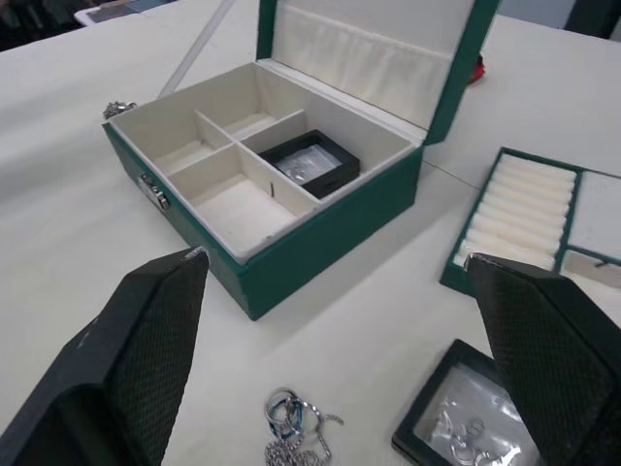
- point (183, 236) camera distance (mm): 299
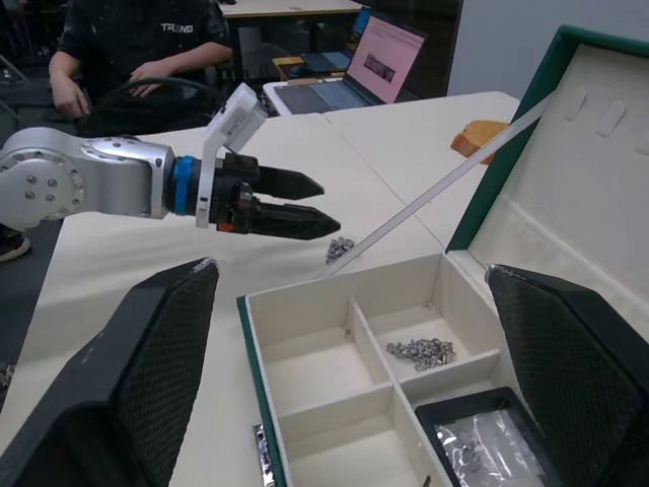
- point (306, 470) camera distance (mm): 241
